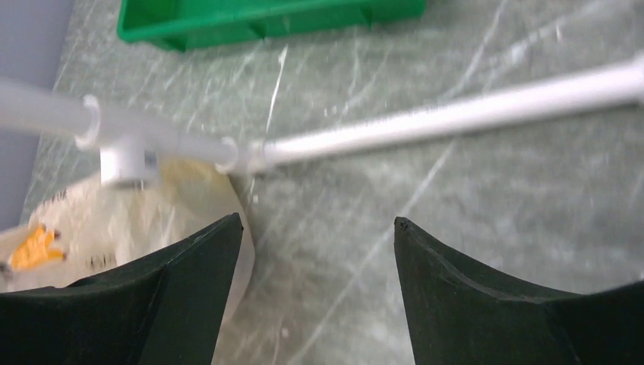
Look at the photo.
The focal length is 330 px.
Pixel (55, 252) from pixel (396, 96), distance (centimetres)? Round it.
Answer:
37 cm.
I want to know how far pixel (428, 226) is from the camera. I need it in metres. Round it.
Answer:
0.28 m.
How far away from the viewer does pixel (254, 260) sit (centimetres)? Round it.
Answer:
36 cm.
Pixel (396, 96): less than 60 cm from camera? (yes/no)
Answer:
Yes.
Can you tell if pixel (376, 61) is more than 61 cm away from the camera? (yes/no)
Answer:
No.
